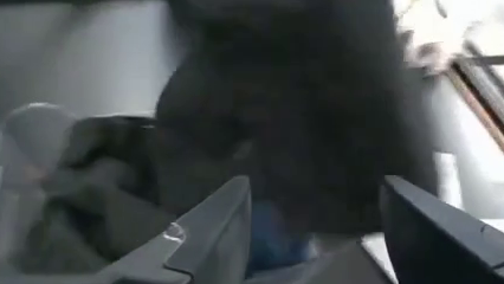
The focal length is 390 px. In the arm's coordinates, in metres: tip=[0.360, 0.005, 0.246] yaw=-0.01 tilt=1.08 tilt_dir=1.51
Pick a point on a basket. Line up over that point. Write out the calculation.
Basket: at (7, 175)
Spot straight below the gripper: below the image
Offset right in the image: about -0.202 m
Offset up in the image: about 0.099 m
Image right, in the arm's axes = (cos(yaw), sin(yaw)) = (cos(-0.01), sin(-0.01)) = (1.000, -0.010)
Image up, in the arm's axes = (-sin(yaw), cos(yaw)) = (0.010, 1.000)
Move = offset right * image right + offset up * image up = -0.202 * (1.000, -0.010) + 0.099 * (0.010, 1.000) = (-0.201, 0.101) m
New position = tip + move = (0.360, 0.005) + (-0.201, 0.101) = (0.159, 0.106) m
Length of the move = sqrt((-0.201)^2 + 0.101^2) = 0.225 m
Lined up already (within 0.02 m)? 0.225 >= 0.02, so no
